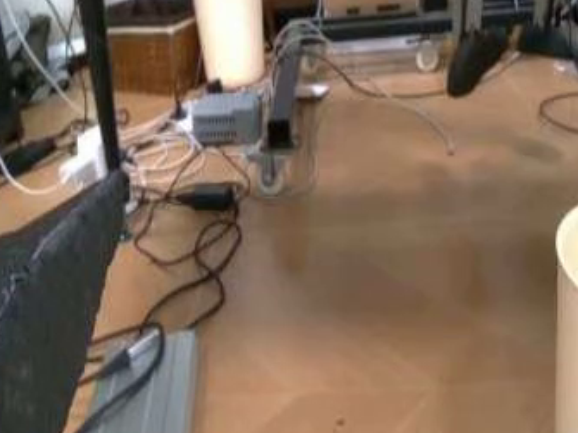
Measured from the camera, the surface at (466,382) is 78.6 centimeters away.
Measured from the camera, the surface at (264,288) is 101.6 centimeters away.
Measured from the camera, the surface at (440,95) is 167.7 centimeters away.
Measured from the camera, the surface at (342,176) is 133.1 centimeters away.
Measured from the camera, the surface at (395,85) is 178.8 centimeters away.
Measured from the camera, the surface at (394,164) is 134.4 centimeters away.
